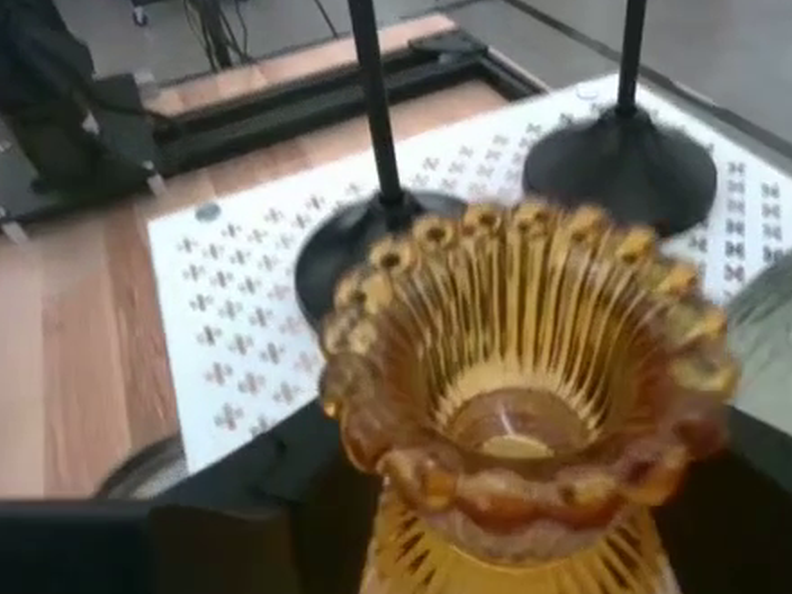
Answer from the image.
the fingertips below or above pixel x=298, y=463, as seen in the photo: above
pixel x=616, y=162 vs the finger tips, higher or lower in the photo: higher
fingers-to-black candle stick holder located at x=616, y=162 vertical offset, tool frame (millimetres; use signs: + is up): 26
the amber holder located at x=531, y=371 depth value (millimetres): 87
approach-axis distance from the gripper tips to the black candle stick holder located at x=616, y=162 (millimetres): 103
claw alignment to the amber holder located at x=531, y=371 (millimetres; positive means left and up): [-1, 14]
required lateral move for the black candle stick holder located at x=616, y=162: right
